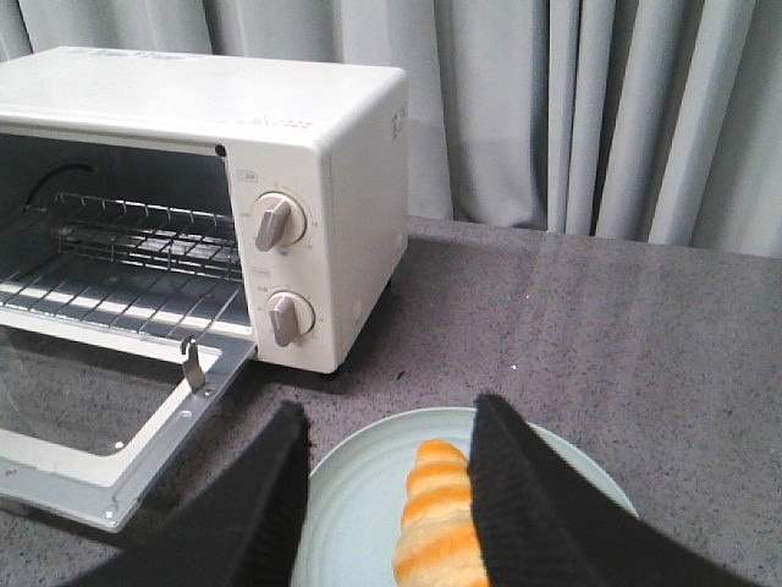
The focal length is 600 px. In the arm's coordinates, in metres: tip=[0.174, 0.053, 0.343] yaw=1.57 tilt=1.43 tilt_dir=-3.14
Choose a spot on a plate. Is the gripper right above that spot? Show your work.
Plate: pixel (357, 483)
Spot straight below the gripper: below the image
Error right in the image: about -0.031 m
Error up in the image: about 0.185 m
Image right, in the arm's axes = (cos(yaw), sin(yaw)) = (cos(1.57), sin(1.57)) = (0.001, 1.000)
Image up, in the arm's axes = (-sin(yaw), cos(yaw)) = (-1.000, 0.001)
Move = error right * image right + error up * image up = -0.031 * (0.001, 1.000) + 0.185 * (-1.000, 0.001) = (-0.185, -0.031) m
New position = tip + move = (0.174, 0.053) + (-0.185, -0.031) = (-0.011, 0.022) m
Length of the move = sqrt((-0.185)^2 + (-0.031)^2) = 0.188 m
Lined up (within 0.02 m)? 0.188 >= 0.02, so no
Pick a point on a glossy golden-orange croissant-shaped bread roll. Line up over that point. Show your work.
Glossy golden-orange croissant-shaped bread roll: pixel (438, 547)
Spot straight below the gripper: below the image
Error right in the image: about 0.014 m
Error up in the image: about 0.114 m
Image right, in the arm's axes = (cos(yaw), sin(yaw)) = (cos(1.57), sin(1.57)) = (0.001, 1.000)
Image up, in the arm's axes = (-sin(yaw), cos(yaw)) = (-1.000, 0.001)
Move = error right * image right + error up * image up = 0.014 * (0.001, 1.000) + 0.114 * (-1.000, 0.001) = (-0.114, 0.014) m
New position = tip + move = (0.174, 0.053) + (-0.114, 0.014) = (0.060, 0.067) m
Length of the move = sqrt((-0.114)^2 + 0.014^2) = 0.115 m
Lined up to begin with (within 0.02 m)? 0.115 >= 0.02, so no
